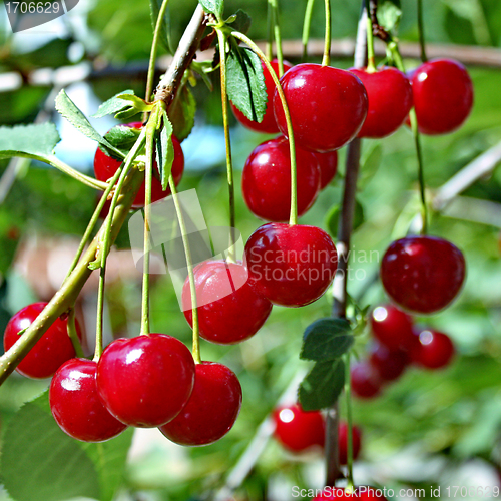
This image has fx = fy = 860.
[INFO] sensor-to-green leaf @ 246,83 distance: 187 mm.
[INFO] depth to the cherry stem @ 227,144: 184 mm.
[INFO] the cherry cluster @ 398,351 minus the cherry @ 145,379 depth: 204 mm.
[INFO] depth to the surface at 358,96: 188 mm.
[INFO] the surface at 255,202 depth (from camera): 203 mm.
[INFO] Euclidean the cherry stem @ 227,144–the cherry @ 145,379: 53 mm.
